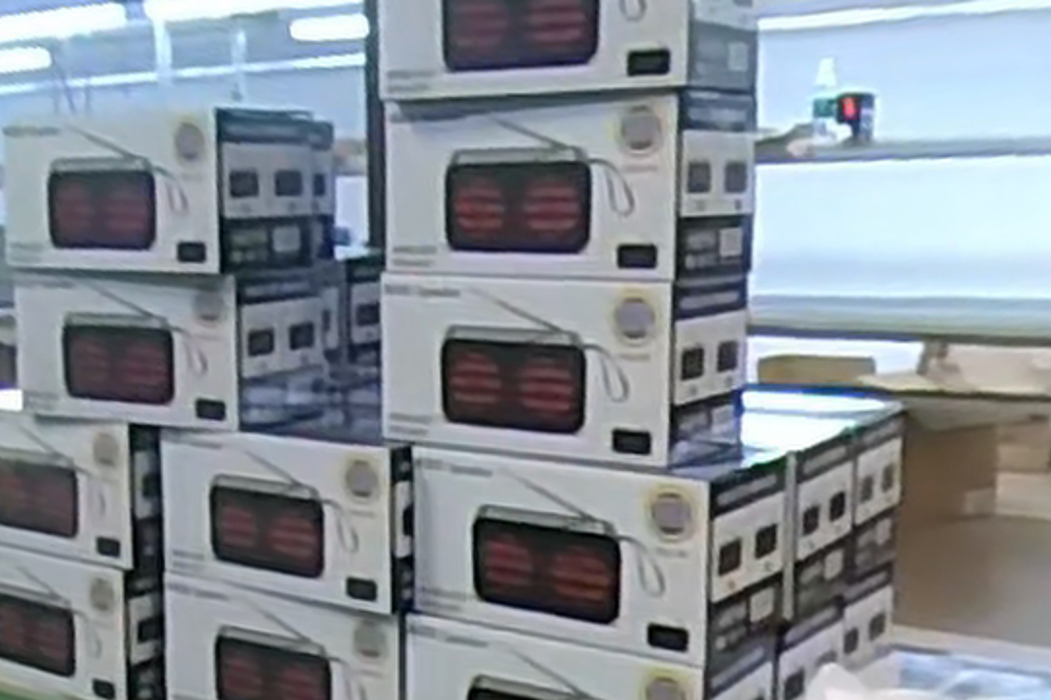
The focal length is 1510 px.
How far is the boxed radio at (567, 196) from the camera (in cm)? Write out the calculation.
Opposite edges: (385, 184), (755, 186)
Actual span: about 21.9 cm
Span in the image = sqrt((755 - 385)^2 + (186 - 184)^2) = 370 px
Distance from the camera = focal length * actual span / span in the image = 1510 * 21.9 / 370 = 89.4 cm
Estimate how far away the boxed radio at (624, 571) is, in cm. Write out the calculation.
Opposite edges: (414, 554), (788, 557)
Actual span: about 22.1 cm
Span in the image = sqrt((788 - 414)^2 + (557 - 554)^2) = 374 px
Distance from the camera = focal length * actual span / span in the image = 1510 * 22.1 / 374 = 89.2 cm
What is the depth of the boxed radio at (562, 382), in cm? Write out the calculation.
Opposite edges: (379, 361), (745, 378)
Actual span: about 21.8 cm
Span in the image = sqrt((745 - 379)^2 + (378 - 361)^2) = 366 px
Distance from the camera = focal length * actual span / span in the image = 1510 * 21.8 / 366 = 89.9 cm
